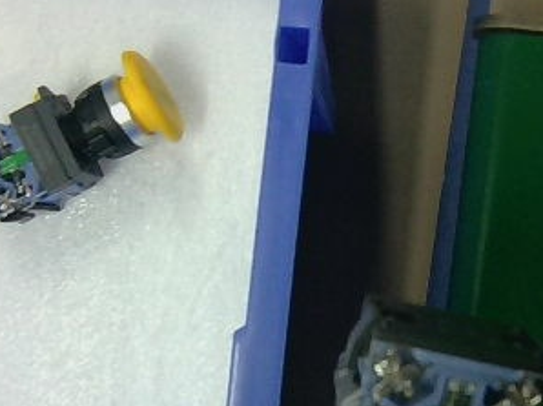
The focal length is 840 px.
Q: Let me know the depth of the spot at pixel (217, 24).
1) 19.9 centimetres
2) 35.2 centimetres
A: 2)
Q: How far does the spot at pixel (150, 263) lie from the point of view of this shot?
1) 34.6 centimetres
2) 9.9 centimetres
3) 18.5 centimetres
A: 1)
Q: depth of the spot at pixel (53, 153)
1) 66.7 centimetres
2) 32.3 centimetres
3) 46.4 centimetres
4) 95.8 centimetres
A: 2)
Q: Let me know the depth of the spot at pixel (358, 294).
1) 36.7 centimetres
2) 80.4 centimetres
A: 1)
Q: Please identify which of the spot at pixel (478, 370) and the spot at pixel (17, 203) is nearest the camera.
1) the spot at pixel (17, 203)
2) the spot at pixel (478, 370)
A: 2)
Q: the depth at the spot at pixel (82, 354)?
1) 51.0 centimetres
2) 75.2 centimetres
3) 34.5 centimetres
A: 3)
